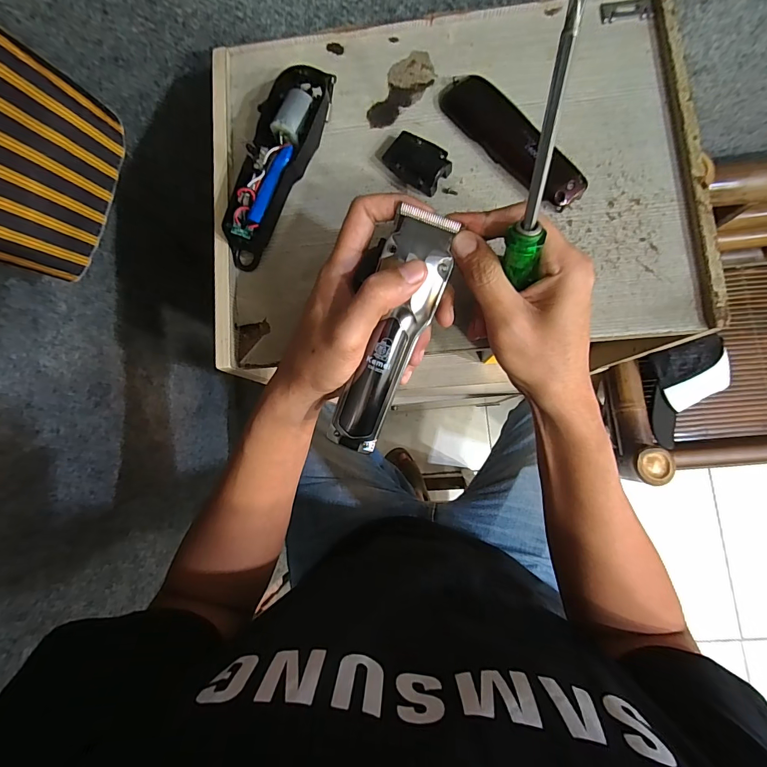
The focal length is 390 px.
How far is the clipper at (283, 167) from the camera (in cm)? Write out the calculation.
Edges: (309, 66), (244, 272)
True size ≈ 18.2 cm
Apparent size = √((309 − 244)² + (272 − 66)²) = 216 px
Depth = focal length × true size ÷ apparent size = 390 × 18.2 ÷ 216 = 32.9 cm
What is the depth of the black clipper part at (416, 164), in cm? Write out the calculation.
Edges: (395, 138), (446, 178)
True size ≈ 5.5 cm
Apparent size = √((446 − 395)² + (178 − 138)²) = 65 px
Depth = focal length × true size ÷ apparent size = 390 × 5.5 ÷ 65 = 33.0 cm
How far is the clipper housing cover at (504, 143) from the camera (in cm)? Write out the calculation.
Edges: (451, 83), (576, 200)
True size ≈ 14.2 cm
Apparent size = √((576 − 451)² + (200 − 83)²) = 171 px
Depth = focal length × true size ÷ apparent size = 390 × 14.2 ÷ 171 = 32.4 cm
